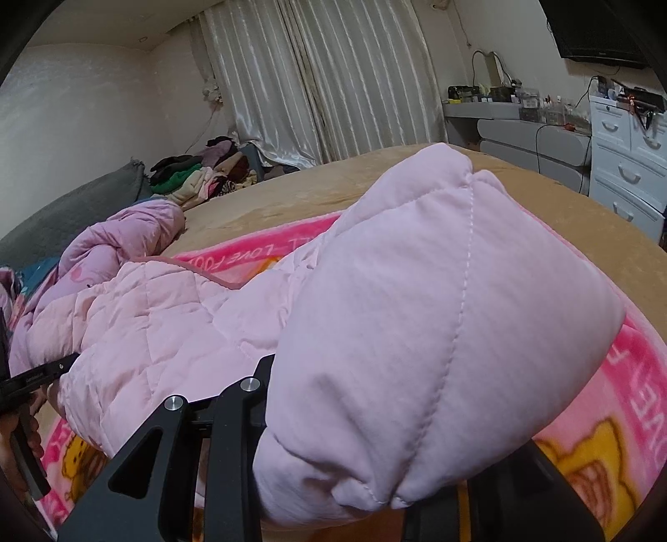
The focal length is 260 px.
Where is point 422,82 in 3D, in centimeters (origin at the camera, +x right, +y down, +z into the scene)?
(89.3, -188.9, 190.5)

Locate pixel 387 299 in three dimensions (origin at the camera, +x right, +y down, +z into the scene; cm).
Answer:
(1.3, 0.6, 6.1)

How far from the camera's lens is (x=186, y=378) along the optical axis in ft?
0.409

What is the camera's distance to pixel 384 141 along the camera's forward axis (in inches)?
90.60

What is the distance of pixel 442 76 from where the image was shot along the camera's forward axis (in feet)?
6.144

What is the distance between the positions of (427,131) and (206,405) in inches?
109.70

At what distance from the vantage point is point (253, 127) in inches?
86.78

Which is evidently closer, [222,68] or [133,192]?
[133,192]

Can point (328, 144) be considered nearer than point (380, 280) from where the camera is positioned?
No

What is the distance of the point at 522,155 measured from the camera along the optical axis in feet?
3.869

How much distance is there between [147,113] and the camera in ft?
5.714

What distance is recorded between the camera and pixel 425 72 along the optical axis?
184.0 centimetres

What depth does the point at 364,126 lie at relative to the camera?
2206mm

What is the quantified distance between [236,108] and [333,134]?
1.039 meters

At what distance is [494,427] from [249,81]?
2.800m

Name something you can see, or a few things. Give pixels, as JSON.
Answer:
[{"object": "tan bed", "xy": [333, 183]}]

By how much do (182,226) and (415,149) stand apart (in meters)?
1.267

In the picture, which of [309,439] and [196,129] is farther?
[196,129]
